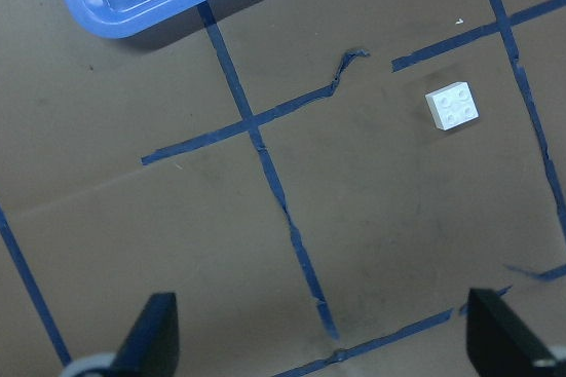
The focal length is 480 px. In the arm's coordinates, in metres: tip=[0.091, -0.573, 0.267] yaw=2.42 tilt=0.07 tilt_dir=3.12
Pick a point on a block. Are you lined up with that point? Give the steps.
Block: at (452, 105)
Spot straight below the gripper: (283, 175)
Offset right in the image ≈ 0.143 m
Offset up in the image ≈ 0.059 m
Image right, in the arm's axes = (cos(yaw), sin(yaw)) = (cos(2.42), sin(2.42)) = (-0.751, 0.661)
Image up, in the arm's axes = (-sin(yaw), cos(yaw)) = (-0.661, -0.751)
Move = offset right * image right + offset up * image up = 0.143 * (-0.751, 0.661) + 0.059 * (-0.661, -0.751) = (-0.146, 0.050) m
Goal = tip + move = (0.091, -0.573) + (-0.146, 0.050) = (-0.055, -0.523) m
Distance to move = sqrt((-0.146)^2 + 0.050^2) = 0.154 m
Lined up (within 0.02 m)? 0.154 >= 0.02, so no
